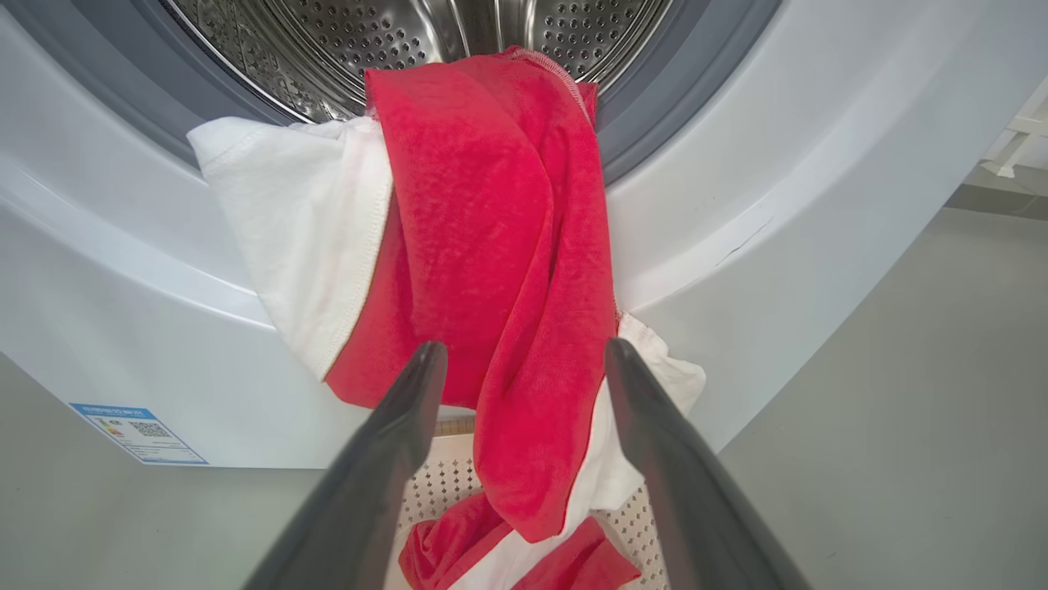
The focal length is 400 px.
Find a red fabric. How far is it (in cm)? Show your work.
Location: (493, 269)
Edge pixels: (374, 276), (614, 308)
Size in pixels = sqrt((614 - 374)^2 + (308 - 276)^2) = 242 px
True size ≈ 12.0 cm
Depth = focal length * true size / size in pixels = 400 * 12.0 / 242 = 19.8 cm
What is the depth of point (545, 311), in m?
0.21
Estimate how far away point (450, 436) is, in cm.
32.1
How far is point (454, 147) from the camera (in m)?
0.18
